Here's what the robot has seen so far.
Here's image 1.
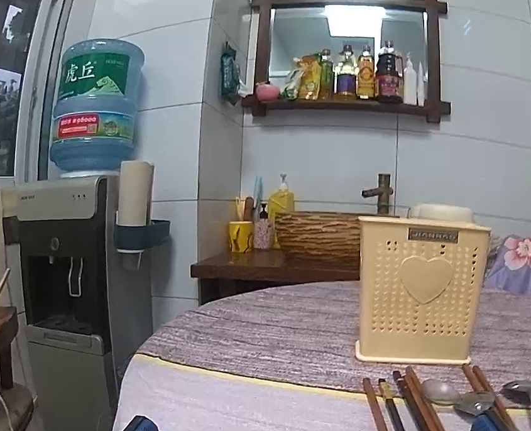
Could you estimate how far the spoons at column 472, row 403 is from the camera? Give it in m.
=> The estimated depth of the spoons at column 472, row 403 from the camera is 0.253m.
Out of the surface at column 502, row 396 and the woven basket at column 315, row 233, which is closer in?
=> Between the surface at column 502, row 396 and the woven basket at column 315, row 233, the one closer to the camera is the surface at column 502, row 396.
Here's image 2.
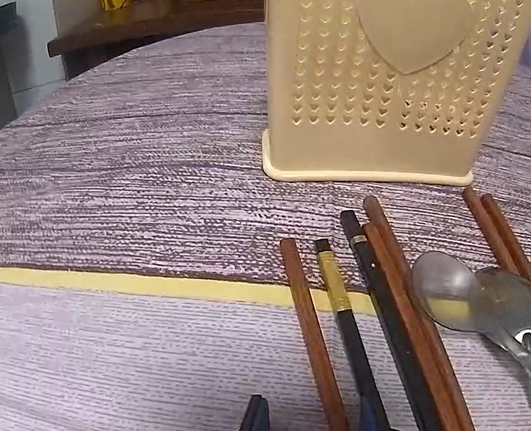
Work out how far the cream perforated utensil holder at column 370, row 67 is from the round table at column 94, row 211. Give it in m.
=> The segment joining the cream perforated utensil holder at column 370, row 67 and the round table at column 94, row 211 has a length of 0.163m.
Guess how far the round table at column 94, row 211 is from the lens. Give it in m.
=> The camera's distance to the round table at column 94, row 211 comes out to 0.205m.
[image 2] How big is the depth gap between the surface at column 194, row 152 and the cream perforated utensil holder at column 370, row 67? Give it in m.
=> Behind the cream perforated utensil holder at column 370, row 67, at a greater camera distance, sits the surface at column 194, row 152, by 0.070m.
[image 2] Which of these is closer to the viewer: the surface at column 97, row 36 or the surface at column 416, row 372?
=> For the surface at column 97, row 36 versus the surface at column 416, row 372, closer to the camera is the surface at column 416, row 372.
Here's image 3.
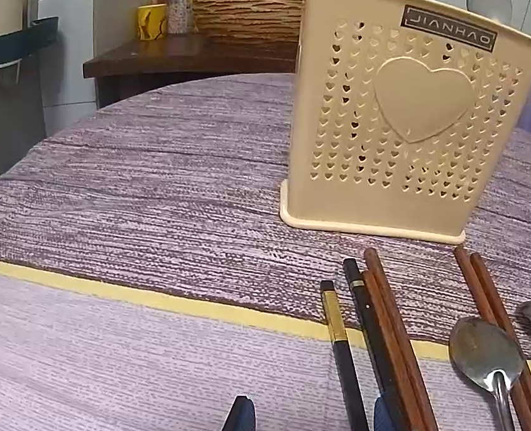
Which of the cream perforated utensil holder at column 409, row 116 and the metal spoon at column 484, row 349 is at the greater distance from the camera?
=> Of the two, the cream perforated utensil holder at column 409, row 116 and the metal spoon at column 484, row 349, the farther is the cream perforated utensil holder.
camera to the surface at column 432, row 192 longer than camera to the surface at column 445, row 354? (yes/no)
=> Yes
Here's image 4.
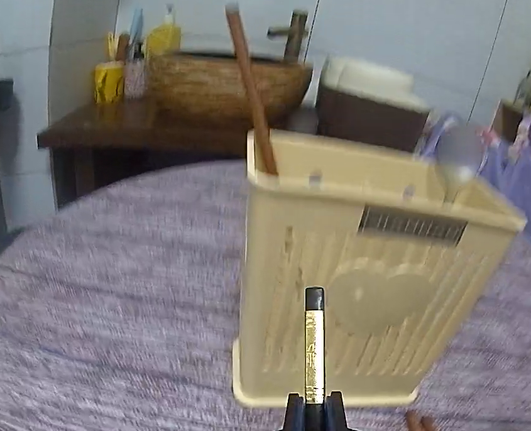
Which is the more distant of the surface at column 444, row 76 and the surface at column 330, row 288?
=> As for the surface at column 444, row 76 and the surface at column 330, row 288, the farther away is the surface at column 444, row 76.
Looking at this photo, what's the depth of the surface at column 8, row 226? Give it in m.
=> Relative to the camera, the surface at column 8, row 226 sits at a depth of 0.882m.
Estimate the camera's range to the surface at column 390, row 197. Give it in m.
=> The surface at column 390, row 197 is at a depth of 0.157m.
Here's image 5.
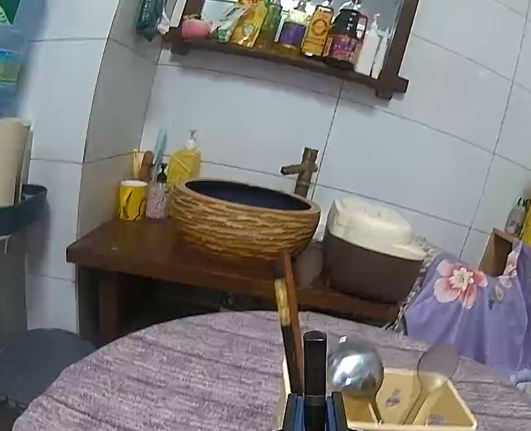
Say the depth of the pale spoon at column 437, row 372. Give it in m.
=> The pale spoon at column 437, row 372 sits 0.263m from the camera.
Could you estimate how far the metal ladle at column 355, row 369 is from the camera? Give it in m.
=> The camera depth at the metal ladle at column 355, row 369 is 0.265m.
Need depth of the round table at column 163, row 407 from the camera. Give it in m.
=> The distance from the camera to the round table at column 163, row 407 is 0.387m.
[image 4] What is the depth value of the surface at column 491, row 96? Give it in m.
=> The surface at column 491, row 96 appears at a camera distance of 1.143m.
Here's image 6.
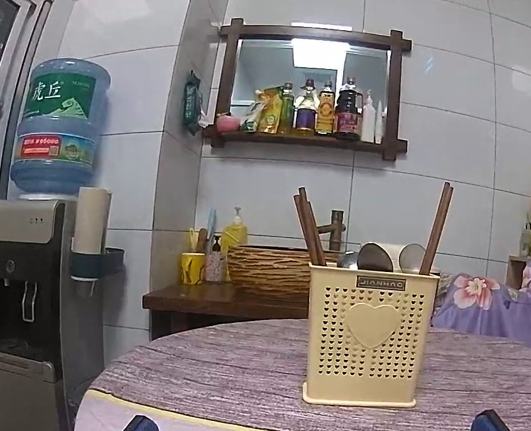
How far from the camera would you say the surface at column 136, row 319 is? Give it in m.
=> Along the camera's viewing axis, the surface at column 136, row 319 is 1.097m out.
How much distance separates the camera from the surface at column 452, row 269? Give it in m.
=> From the viewpoint of this photo, the surface at column 452, row 269 is 1.382m away.
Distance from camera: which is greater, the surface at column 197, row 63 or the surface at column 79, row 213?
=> Measured from the camera, the farther of the surface at column 197, row 63 and the surface at column 79, row 213 is the surface at column 197, row 63.
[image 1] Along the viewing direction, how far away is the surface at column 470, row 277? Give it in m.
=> The surface at column 470, row 277 sits 0.356m from the camera.
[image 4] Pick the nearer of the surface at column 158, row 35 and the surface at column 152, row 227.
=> Comparing how far the surface at column 158, row 35 and the surface at column 152, row 227 are from the camera, the nearer is the surface at column 152, row 227.
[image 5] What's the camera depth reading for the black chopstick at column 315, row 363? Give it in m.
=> The photo places the black chopstick at column 315, row 363 at a depth of 0.111m.
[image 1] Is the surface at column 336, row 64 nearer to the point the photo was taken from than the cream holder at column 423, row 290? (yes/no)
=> No
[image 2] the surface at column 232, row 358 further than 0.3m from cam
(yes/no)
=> No
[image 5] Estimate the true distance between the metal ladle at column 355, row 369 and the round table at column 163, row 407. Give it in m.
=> A string stretched from the metal ladle at column 355, row 369 to the round table at column 163, row 407 would measure 0.243m.
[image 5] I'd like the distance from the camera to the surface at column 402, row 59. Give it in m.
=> Looking through the camera, the surface at column 402, row 59 is about 1.126m away.
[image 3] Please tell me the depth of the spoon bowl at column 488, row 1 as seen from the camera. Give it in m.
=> In camera coordinates, the spoon bowl at column 488, row 1 has a depth of 0.201m.
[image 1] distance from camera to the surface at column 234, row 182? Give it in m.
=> From where the picture was taken, the surface at column 234, row 182 is about 1.451m away.
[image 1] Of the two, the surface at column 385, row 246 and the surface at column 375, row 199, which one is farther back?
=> Depth comparison of the surface at column 385, row 246 and the surface at column 375, row 199: the farther is the surface at column 375, row 199.
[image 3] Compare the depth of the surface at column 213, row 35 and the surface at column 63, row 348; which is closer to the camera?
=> Weighing the surface at column 213, row 35 against the surface at column 63, row 348 for camera distance, the nearer is the surface at column 63, row 348.
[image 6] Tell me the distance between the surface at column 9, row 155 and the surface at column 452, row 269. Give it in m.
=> The surface at column 9, row 155 and the surface at column 452, row 269 are 1.655m apart.
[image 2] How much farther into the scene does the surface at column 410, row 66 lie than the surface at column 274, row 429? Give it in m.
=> The distance from the camera to the surface at column 410, row 66 minus the distance to the surface at column 274, row 429 comes out to 0.057m.
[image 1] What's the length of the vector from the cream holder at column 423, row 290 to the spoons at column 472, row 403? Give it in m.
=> From the cream holder at column 423, row 290 to the spoons at column 472, row 403 it is 0.136m.
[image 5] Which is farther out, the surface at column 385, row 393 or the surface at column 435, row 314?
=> Checking the surface at column 385, row 393 against the surface at column 435, row 314, the farther from the camera turns out to be the surface at column 435, row 314.
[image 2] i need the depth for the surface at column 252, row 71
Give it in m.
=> The surface at column 252, row 71 sits 0.362m from the camera.
